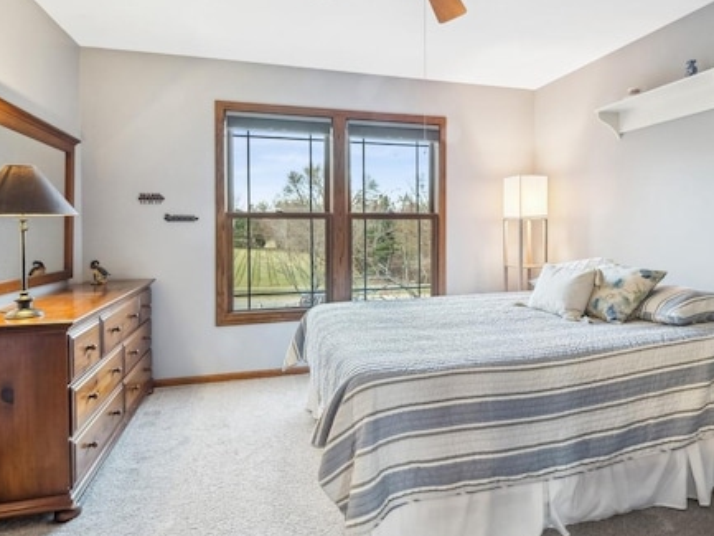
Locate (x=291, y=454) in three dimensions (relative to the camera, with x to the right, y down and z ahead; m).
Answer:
(-0.36, 1.04, 2.82)

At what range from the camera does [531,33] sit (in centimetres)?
323

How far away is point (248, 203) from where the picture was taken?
163 inches

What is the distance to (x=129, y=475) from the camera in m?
2.65

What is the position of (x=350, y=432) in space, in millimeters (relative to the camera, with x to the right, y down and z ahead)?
(-15, 578, 1749)

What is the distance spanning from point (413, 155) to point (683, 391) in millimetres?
3032

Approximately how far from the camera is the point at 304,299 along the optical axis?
14.2ft

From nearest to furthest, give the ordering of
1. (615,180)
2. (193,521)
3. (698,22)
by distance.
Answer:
(193,521)
(698,22)
(615,180)

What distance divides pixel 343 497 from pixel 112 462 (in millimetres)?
1638

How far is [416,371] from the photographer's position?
178 centimetres

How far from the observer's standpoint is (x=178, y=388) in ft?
13.1

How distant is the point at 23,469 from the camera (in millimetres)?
2237

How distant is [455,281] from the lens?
4.55 meters

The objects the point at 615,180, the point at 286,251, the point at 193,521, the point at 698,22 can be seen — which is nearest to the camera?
the point at 193,521

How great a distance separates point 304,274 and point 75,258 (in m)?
1.70

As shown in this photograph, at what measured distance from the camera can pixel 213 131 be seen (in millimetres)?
3986

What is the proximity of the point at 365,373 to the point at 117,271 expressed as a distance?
2850 millimetres

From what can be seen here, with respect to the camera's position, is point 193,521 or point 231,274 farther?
point 231,274

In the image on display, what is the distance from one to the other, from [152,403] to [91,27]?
2644mm

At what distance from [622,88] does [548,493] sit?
302 centimetres

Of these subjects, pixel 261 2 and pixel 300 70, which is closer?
pixel 261 2

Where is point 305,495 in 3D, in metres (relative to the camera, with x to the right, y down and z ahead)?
(-0.23, 1.08, 2.39)

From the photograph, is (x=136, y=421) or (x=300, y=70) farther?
(x=300, y=70)
